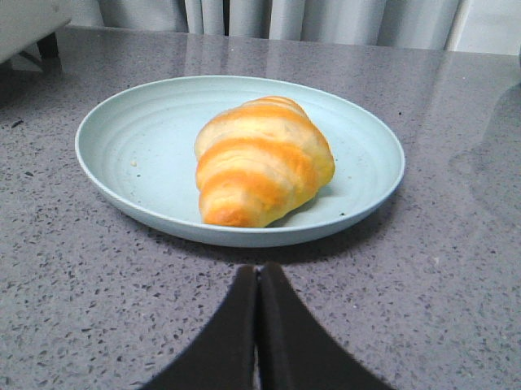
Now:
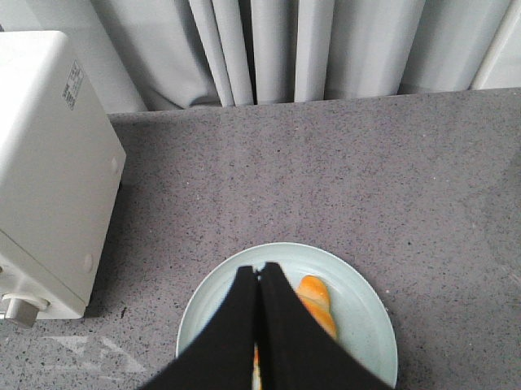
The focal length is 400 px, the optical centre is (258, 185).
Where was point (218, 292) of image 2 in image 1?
[158, 110]
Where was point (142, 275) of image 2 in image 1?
[56, 104]
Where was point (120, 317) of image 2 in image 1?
[11, 127]
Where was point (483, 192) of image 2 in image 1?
[475, 95]
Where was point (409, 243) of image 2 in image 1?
[400, 114]
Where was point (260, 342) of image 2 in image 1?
on the gripper
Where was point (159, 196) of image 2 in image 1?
[102, 64]
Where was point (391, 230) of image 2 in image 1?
[378, 105]
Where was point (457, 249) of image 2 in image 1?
[456, 122]
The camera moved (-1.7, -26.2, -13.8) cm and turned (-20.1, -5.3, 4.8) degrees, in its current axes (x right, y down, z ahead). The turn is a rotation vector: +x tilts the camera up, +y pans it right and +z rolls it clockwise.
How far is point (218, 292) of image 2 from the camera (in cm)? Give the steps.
In image 1: (158, 110)
Lens distortion: small
Without the rotation = (158, 110) rotated by (20.1, 5.3, -4.8) degrees = (173, -40)
Parallax in y = -40 − 292 = -332 px
Pixels from centre = -40 − 185 = -225 px
Depth = (focal length × move down − pixels from centre × move ahead) / parallax = (400 × (-26.2) − (-225) × (-13.8)) / (-332) = (-10480 − 3105) / (-332) = -13585 / (-332) = 40.9 cm
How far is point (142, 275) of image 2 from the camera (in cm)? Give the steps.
In image 1: (56, 104)
Lens distortion: small
Without the rotation = (56, 104) rotated by (20.1, 5.3, -4.8) degrees = (64, -34)
Parallax in y = -34 − 275 = -309 px
Pixels from centre = -34 − 185 = -219 px
Depth = (focal length × move down − pixels from centre × move ahead) / parallax = (400 × (-26.2) − (-219) × (-13.8)) / (-309) = (-10480 − 3022.2) / (-309) = -13502.2 / (-309) = 43.7 cm
